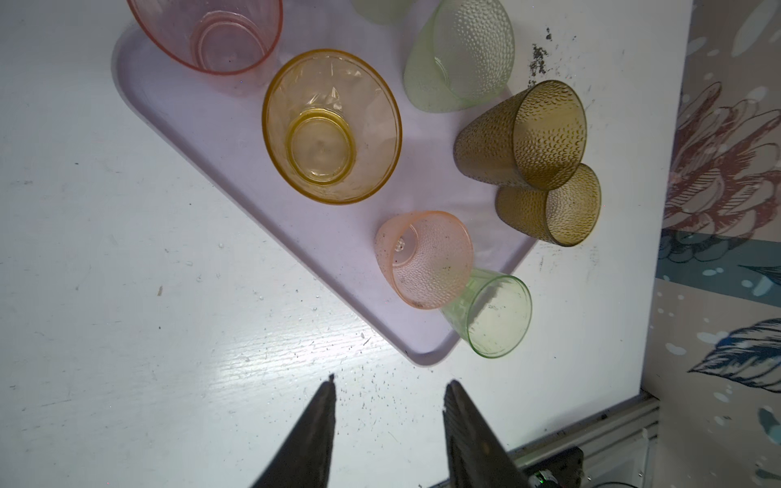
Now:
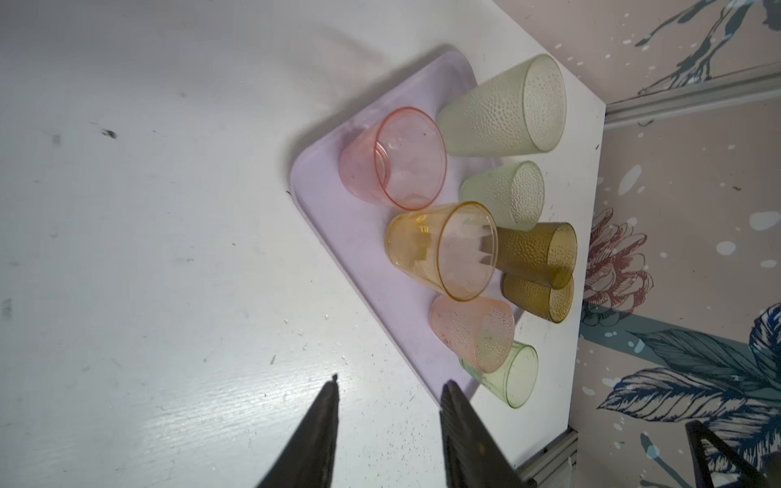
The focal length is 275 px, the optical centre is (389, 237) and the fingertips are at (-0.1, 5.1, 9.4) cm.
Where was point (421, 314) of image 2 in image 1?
[362, 241]
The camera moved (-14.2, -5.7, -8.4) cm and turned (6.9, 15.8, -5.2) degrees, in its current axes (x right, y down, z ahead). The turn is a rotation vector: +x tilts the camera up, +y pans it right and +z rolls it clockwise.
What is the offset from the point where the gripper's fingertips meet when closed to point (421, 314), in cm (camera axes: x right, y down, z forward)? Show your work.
In image 1: (362, 241)
Lens distortion: small
Corrected for the turn = (362, 241) rotated by (-6.9, -15.8, 5.2) degrees = (279, 270)
Parallax in x = 279 − 421 = -142 px
Pixels from centre = 279 − 389 = -110 px
Depth = (focal length × move right − pixels from centre × move ahead) / parallax = (275 × (-14.2) − (-110) × (-8.4)) / (-142) = (-3905 − 924) / (-142) = -4829 / (-142) = 34.0 cm
Right of the camera ≈ 4.0 cm
Down from the camera ≈ 8.8 cm
From the fingertips = (right, down, depth) − fingertips = (4.0, 8.8, 34.0) − (-0.1, 5.1, 9.4) = (4.1, 3.7, 24.6) cm
Between the fingers? no
